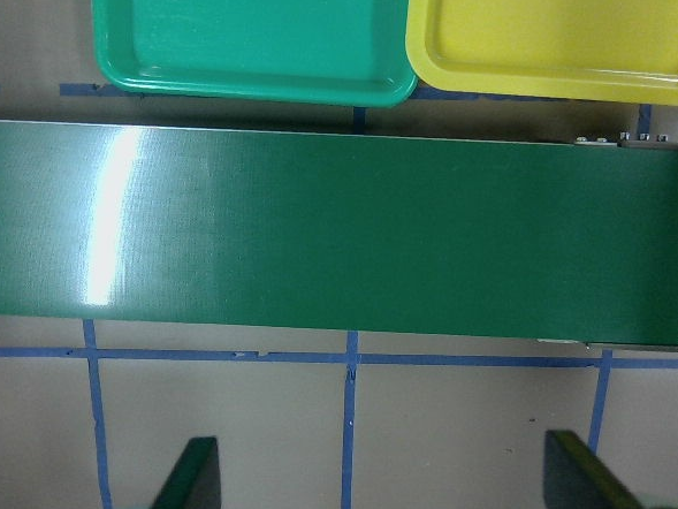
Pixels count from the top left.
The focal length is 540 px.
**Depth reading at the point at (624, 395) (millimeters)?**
508

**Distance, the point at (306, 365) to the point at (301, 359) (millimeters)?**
8

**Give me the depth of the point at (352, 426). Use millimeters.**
520

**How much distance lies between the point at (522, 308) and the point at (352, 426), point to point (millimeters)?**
210

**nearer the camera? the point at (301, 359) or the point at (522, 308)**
point at (522, 308)

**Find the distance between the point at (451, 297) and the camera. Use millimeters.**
410

